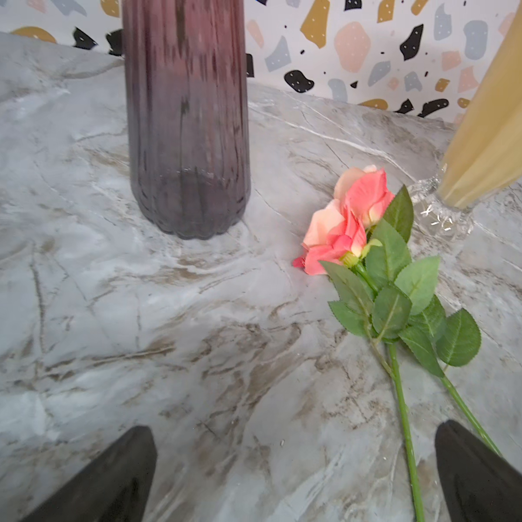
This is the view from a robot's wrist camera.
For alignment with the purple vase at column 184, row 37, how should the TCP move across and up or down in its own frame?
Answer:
0.061 metres to the left and 0.123 metres up
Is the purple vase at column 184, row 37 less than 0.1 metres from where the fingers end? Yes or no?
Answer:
no
